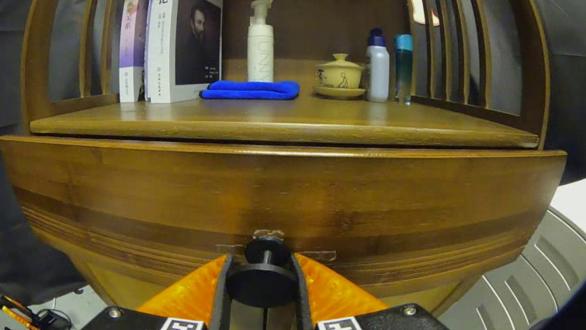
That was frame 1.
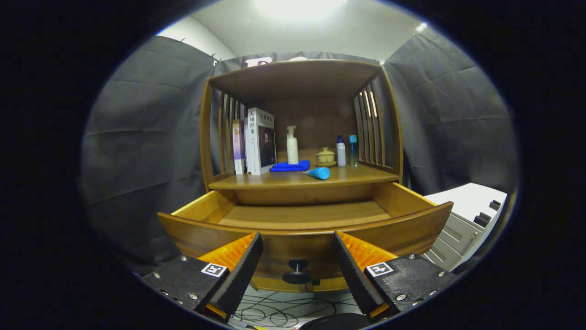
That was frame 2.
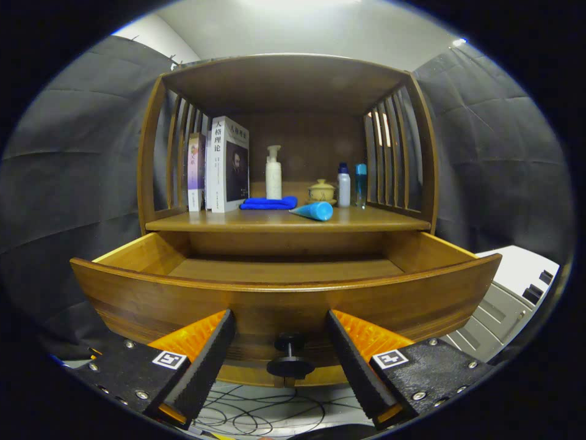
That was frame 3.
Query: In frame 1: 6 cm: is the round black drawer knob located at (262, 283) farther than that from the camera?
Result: Yes.
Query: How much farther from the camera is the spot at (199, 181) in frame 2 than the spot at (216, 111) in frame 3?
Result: 36 cm.
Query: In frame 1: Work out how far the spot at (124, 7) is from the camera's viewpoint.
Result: Approx. 26 cm.
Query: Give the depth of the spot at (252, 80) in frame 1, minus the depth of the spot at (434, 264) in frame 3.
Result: 14 cm.
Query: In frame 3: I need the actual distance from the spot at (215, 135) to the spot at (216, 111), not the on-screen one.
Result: Approx. 23 cm.
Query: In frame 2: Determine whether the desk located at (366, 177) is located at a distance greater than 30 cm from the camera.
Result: Yes.
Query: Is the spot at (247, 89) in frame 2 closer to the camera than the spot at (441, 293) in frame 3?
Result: No.
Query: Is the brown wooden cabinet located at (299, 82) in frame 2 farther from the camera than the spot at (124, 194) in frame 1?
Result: Yes.
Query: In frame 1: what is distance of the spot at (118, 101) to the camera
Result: Approx. 32 cm.
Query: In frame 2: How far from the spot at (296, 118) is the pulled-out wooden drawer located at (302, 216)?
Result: Approx. 52 cm.
